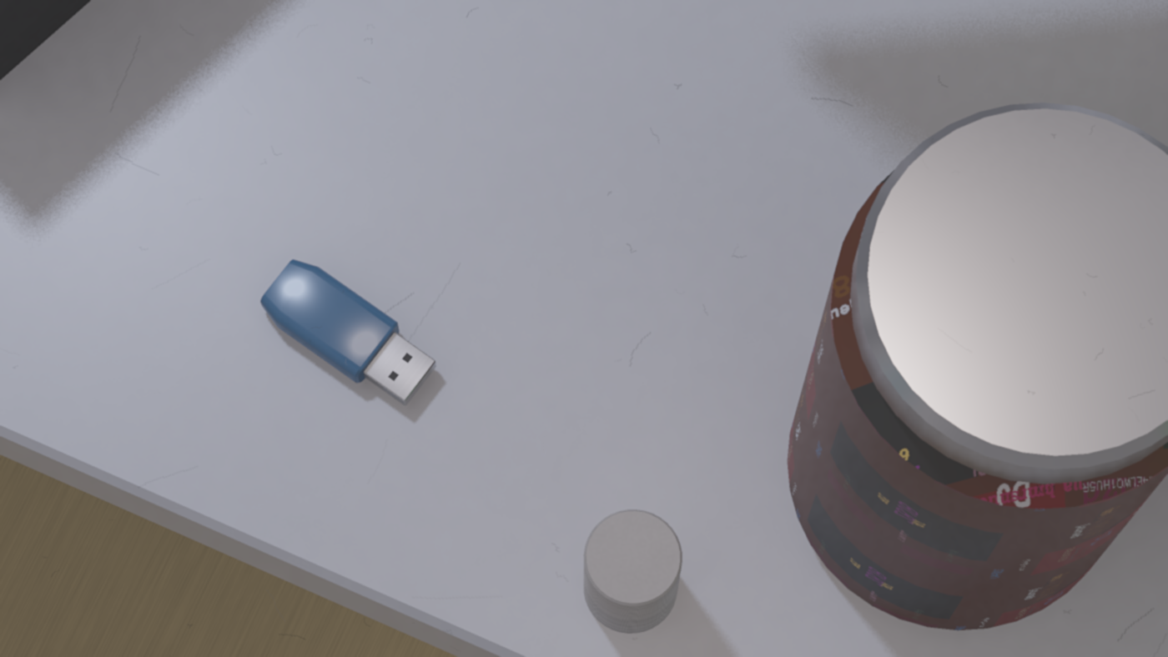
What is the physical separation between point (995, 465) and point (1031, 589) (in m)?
0.095

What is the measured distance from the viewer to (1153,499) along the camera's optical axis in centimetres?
65.8

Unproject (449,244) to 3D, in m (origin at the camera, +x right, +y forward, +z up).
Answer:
(-0.031, 0.676, 0.020)

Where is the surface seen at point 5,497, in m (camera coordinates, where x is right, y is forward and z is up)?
(-0.308, 1.537, -0.090)

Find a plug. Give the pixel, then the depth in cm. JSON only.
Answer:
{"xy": [345, 330], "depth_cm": 66.0}

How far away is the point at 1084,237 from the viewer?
20.68 inches

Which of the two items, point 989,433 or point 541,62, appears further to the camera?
point 541,62

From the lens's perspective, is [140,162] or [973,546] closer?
[973,546]

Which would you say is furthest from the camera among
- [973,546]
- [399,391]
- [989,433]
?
[399,391]

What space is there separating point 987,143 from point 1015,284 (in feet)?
0.090

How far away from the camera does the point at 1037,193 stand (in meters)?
0.528

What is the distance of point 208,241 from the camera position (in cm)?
67.6

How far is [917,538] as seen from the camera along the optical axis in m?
0.575

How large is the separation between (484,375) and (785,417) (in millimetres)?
70

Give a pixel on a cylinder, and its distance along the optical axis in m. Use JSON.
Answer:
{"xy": [631, 570], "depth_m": 0.620}

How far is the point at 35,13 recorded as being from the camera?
0.675 meters

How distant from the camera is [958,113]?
68.5cm

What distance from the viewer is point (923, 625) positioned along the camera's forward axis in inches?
25.32

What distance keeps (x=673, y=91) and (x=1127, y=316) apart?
0.191m
